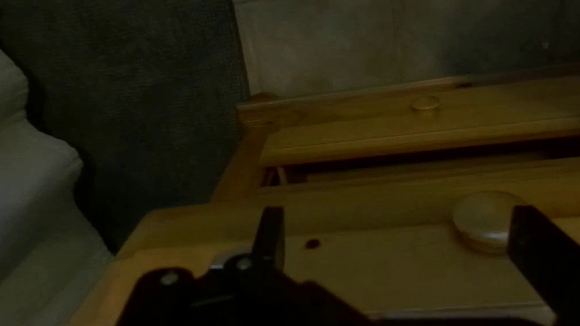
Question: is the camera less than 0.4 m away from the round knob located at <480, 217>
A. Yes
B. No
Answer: A.

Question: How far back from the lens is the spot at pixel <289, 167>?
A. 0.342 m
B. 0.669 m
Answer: B.

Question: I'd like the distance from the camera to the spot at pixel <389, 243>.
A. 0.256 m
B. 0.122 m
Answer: A.

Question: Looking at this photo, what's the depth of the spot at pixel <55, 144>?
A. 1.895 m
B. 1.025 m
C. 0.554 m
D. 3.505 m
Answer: B.

